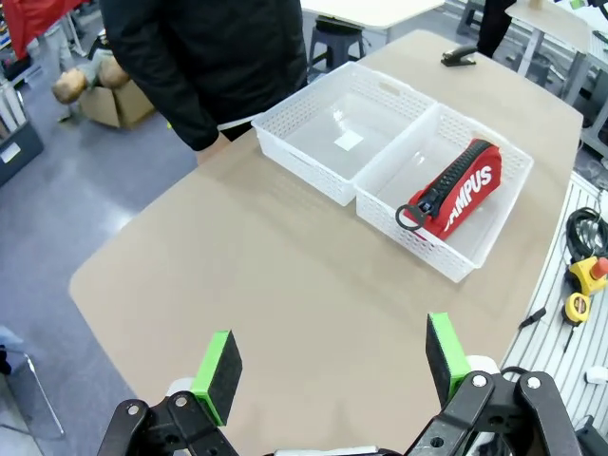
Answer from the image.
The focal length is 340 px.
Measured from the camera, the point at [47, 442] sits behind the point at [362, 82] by 14 inches.
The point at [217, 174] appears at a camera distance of 24 inches.
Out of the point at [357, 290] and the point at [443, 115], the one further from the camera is the point at [443, 115].
